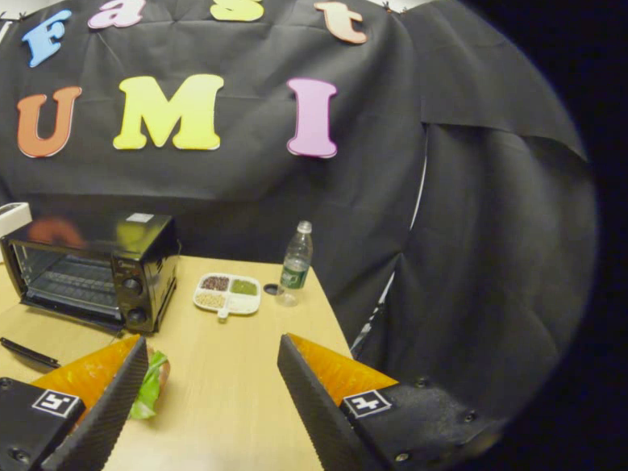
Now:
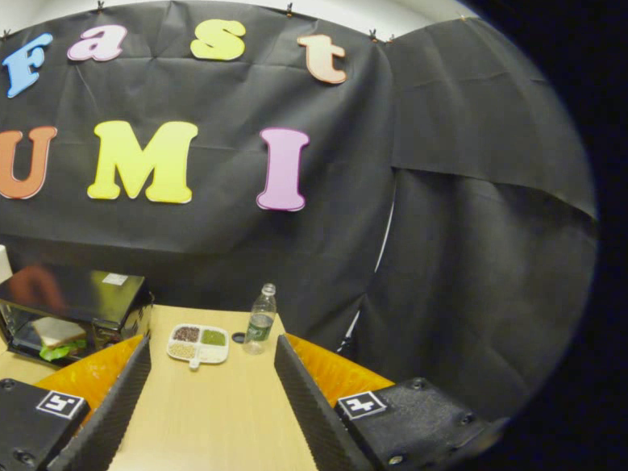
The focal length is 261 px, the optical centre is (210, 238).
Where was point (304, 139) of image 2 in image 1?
[331, 89]
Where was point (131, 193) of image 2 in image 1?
[158, 142]
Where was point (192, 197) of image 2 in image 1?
[220, 144]
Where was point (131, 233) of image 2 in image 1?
[157, 182]
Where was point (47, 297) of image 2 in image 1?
[66, 237]
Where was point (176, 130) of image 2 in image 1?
[202, 81]
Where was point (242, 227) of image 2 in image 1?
[273, 174]
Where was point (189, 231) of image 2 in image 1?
[218, 178]
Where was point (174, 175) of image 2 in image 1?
[202, 123]
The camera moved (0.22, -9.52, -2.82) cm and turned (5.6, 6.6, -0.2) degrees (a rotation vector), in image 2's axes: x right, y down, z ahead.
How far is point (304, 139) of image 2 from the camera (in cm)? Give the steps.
Same point in image 1: (331, 89)
Lens distortion: too large to triangulate
Estimated depth ≈ 69.5 cm
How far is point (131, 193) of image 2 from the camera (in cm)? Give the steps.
Same point in image 1: (158, 142)
Lens distortion: too large to triangulate
Estimated depth ≈ 73.5 cm
